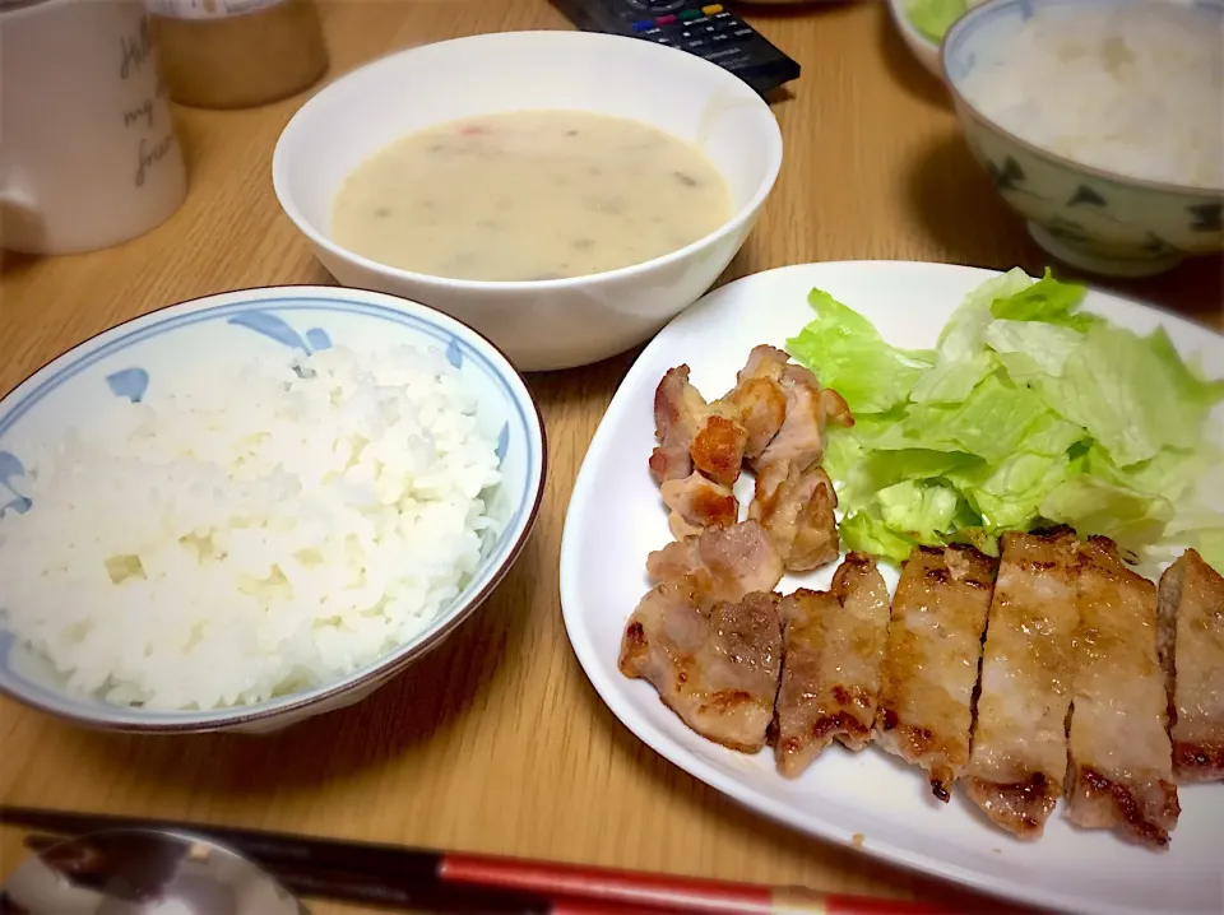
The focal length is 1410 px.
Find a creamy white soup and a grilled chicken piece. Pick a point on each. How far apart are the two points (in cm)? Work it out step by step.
Creamy white soup: at (531, 195), depth ≈ 44.4 cm
Grilled chicken piece: at (1118, 705), depth ≈ 34.0 cm
Gap across the image ≈ 20.5 cm
Depth gap = 44.4 - 34.0 = 10.4 cm
Total distance = √(gap across the image² + depth gap²) = √(20.5² + 10.4²) = 23.0 cm
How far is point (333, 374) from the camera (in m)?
0.372
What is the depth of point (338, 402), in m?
0.369
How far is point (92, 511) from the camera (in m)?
0.342
